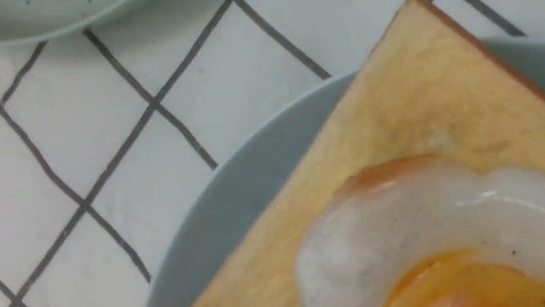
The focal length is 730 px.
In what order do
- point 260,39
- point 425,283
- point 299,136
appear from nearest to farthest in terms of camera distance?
point 425,283 → point 299,136 → point 260,39

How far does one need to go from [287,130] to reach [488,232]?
7.0 centimetres

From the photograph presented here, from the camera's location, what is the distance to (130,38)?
234 mm

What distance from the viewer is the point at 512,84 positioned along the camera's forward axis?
144mm

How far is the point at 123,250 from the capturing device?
0.228 meters

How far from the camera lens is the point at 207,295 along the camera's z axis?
179 millimetres

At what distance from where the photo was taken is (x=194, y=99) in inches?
8.70

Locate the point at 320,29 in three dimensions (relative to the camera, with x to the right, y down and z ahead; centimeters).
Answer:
(1.3, -3.4, 20.5)

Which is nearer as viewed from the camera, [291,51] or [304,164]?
[304,164]

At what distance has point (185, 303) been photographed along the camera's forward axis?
198 mm

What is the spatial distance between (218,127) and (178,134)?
14 mm

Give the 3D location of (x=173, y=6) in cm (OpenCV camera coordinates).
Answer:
(-2.9, -4.4, 22.7)

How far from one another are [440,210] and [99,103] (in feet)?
0.445

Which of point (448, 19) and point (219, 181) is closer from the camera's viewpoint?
point (448, 19)

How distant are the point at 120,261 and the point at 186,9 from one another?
0.256 ft

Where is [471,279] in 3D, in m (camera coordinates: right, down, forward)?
(0.036, 0.023, 0.129)

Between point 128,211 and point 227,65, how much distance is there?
0.054m

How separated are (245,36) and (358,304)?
101mm

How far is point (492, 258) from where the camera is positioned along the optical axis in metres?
0.129

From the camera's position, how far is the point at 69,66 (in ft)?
0.800

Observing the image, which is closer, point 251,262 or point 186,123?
point 251,262

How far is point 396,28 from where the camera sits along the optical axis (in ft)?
0.506

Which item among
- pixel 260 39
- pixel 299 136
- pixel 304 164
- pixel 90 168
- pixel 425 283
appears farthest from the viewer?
pixel 90 168
